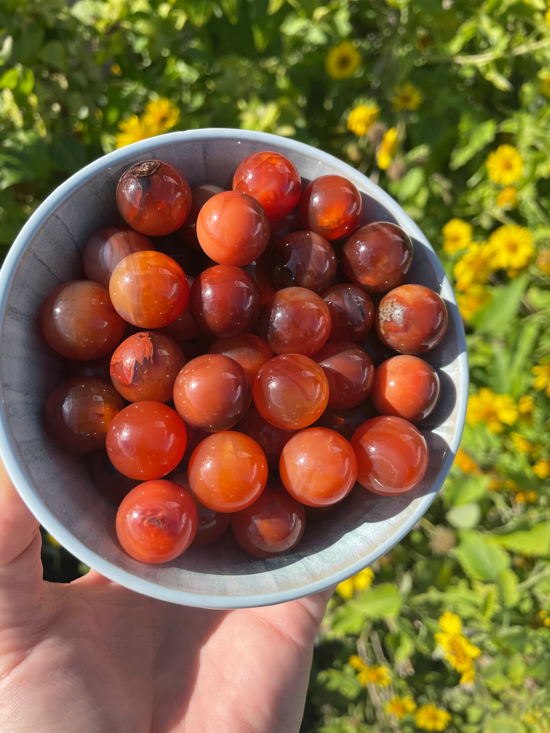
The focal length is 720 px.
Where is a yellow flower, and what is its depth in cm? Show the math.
Location: (491, 409)
Edges: (468, 405), (517, 415)
Size in the image = sqrt((517 - 468)^2 + (415 - 405)^2) = 50 px
Physical size: about 4.0 cm
Depth = focal length * physical size / size in the image = 720 * 4.0 / 50 = 57.6 cm
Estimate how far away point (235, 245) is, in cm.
37.0
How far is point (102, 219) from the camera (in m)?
0.39
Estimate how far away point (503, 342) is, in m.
0.62
